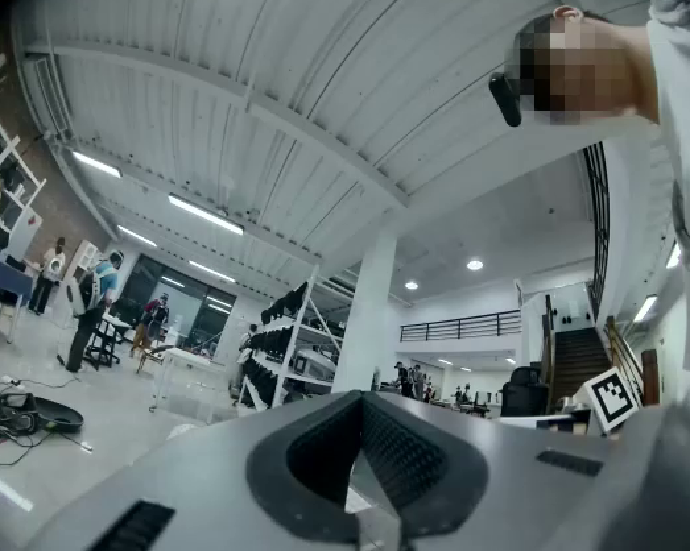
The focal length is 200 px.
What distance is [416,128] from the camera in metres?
1.284

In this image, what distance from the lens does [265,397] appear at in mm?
1364

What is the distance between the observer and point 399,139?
1399 millimetres

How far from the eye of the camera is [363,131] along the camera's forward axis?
1.421 m

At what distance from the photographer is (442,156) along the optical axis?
1.401m

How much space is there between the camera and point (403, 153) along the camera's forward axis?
1500 millimetres

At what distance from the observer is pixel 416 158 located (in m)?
1.501

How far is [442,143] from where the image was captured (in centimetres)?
131.1
